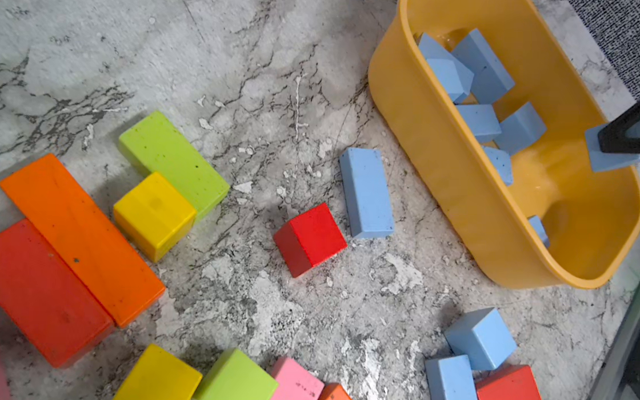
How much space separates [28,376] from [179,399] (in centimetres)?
7.2

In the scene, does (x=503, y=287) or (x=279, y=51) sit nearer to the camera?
(x=279, y=51)

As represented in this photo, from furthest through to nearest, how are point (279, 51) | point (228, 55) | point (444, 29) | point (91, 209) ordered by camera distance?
point (444, 29) > point (279, 51) > point (228, 55) > point (91, 209)

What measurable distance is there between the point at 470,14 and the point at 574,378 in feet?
1.005

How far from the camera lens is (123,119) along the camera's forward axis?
0.227 meters

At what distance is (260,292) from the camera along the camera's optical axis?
0.226 metres

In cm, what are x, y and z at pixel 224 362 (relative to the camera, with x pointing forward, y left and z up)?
(17.6, 4.6, -7.4)

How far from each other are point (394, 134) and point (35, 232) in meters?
0.250

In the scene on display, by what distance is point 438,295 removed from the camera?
0.935 feet

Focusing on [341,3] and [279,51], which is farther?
[341,3]

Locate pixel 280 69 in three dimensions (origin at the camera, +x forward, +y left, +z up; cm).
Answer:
(29.3, 3.0, 8.7)

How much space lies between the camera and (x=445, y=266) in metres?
0.299

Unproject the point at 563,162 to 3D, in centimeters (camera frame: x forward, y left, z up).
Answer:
(37.5, -22.2, 2.9)

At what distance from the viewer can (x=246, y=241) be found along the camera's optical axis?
0.766ft

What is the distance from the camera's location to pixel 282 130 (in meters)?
0.275

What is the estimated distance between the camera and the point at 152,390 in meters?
0.158

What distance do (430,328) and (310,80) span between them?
0.630 ft

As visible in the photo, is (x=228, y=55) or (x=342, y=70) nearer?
(x=228, y=55)

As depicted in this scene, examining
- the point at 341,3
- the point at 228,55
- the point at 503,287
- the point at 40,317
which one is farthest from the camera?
the point at 341,3

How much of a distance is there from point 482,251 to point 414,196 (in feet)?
0.212

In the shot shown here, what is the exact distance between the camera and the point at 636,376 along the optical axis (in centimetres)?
34.1

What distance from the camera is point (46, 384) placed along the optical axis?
0.537 ft

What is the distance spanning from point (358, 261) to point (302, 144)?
87 mm
